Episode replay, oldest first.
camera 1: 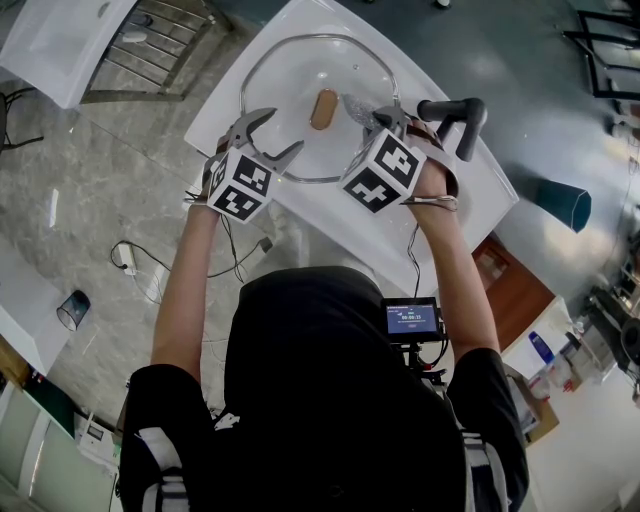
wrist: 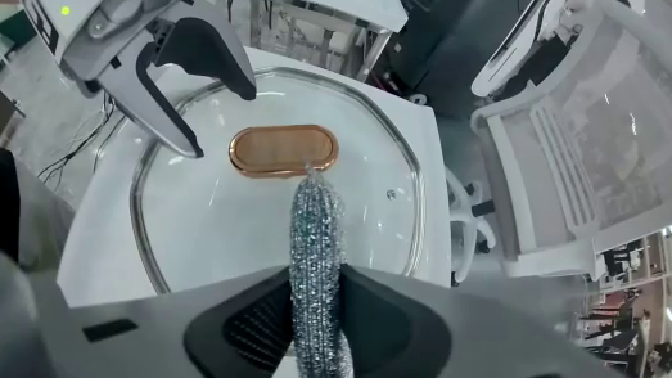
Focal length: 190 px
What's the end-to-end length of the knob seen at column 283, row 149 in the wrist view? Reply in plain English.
The length of the knob seen at column 283, row 149 in the wrist view is about 8cm.
